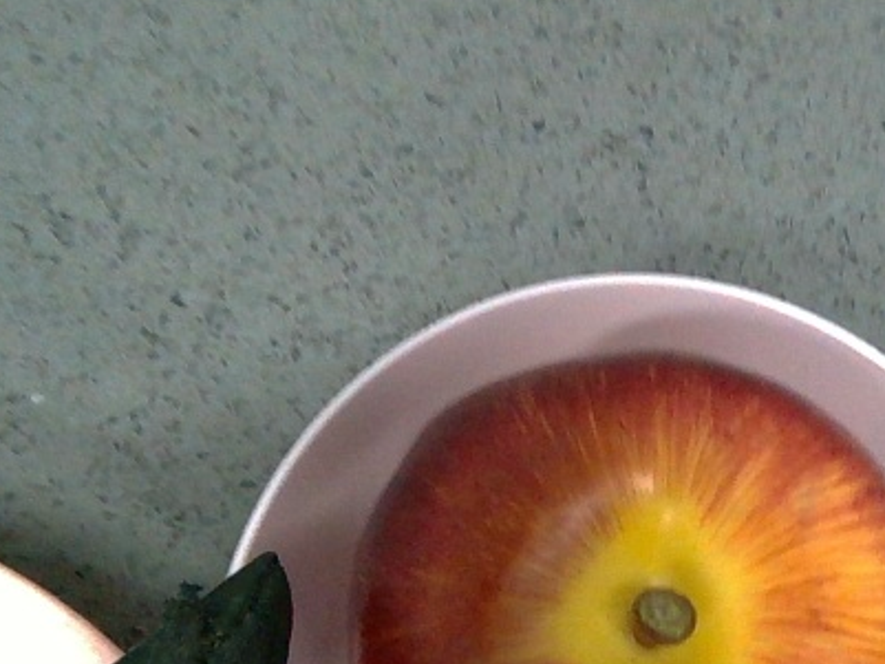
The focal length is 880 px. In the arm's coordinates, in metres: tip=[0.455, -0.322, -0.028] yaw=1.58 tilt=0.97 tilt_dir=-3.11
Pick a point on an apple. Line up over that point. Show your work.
Apple: pixel (645, 643)
Spot straight below the gripper: (656, 590)
Offset right in the picture ≈ -0.002 m
Offset up in the picture ≈ -0.008 m
Picture right, in the arm's axes = (cos(yaw), sin(yaw)) = (cos(1.58), sin(1.58)) = (-0.009, 1.000)
Picture up, in the arm's axes = (-sin(yaw), cos(yaw)) = (-1.000, -0.009)
Move = offset right * picture right + offset up * picture up = -0.002 * (-0.009, 1.000) + (-0.008) * (-1.000, -0.009) = (0.008, -0.002) m
Target = tip + move = (0.455, -0.322) + (0.008, -0.002) = (0.463, -0.324) m
Length of the move = sqrt(0.008^2 + (-0.002)^2) = 0.008 m
Lined up to begin with (within 0.02 m)? 0.008 < 0.02, so yes
